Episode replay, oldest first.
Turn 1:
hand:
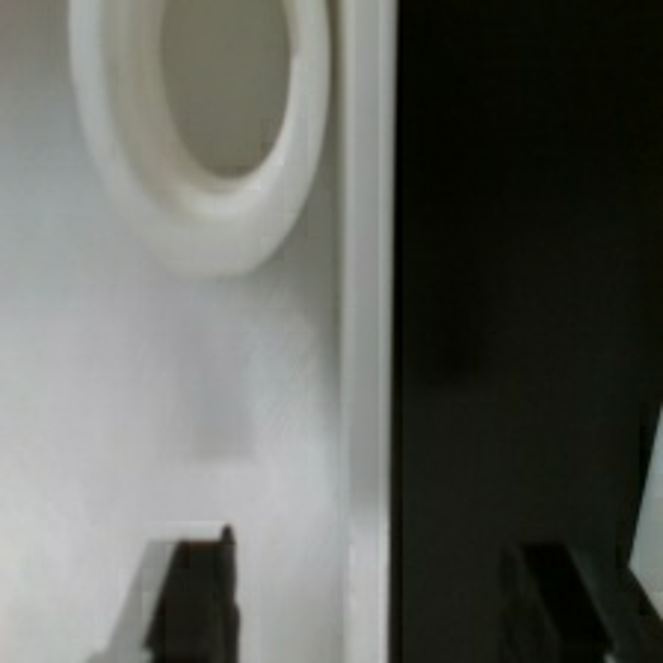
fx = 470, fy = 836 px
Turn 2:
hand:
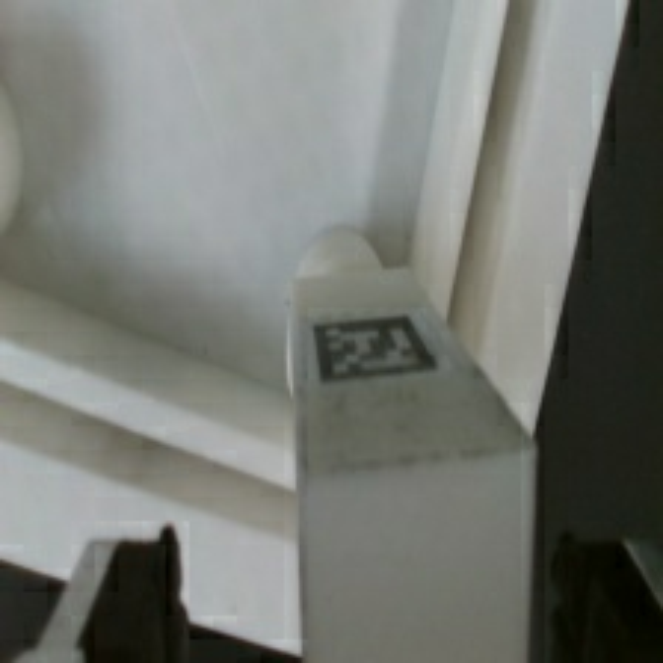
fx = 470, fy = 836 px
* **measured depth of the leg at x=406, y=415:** 6.7cm
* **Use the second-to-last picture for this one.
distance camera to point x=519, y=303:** 10.2cm
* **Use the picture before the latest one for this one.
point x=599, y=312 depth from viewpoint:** 10.4cm
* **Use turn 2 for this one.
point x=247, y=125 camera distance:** 14.3cm
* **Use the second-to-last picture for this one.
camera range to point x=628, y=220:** 10.1cm
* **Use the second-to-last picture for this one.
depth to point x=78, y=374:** 9.6cm
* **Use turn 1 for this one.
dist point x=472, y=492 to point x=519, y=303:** 2.7cm
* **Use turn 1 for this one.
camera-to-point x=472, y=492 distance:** 11.0cm
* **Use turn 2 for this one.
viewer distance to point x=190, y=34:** 13.8cm
